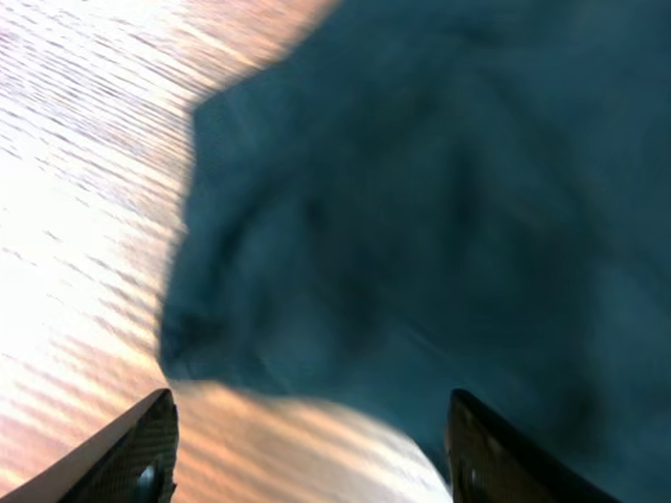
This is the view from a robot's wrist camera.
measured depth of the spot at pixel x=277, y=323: 13.2cm
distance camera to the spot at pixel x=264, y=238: 12.3cm
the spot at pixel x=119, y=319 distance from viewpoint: 12.7cm
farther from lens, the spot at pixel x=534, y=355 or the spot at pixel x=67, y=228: the spot at pixel x=534, y=355
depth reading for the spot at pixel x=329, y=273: 12.8cm
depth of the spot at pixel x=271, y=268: 12.6cm
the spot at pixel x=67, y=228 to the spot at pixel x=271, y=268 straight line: 5.5cm
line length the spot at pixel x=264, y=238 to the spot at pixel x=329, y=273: 2.1cm
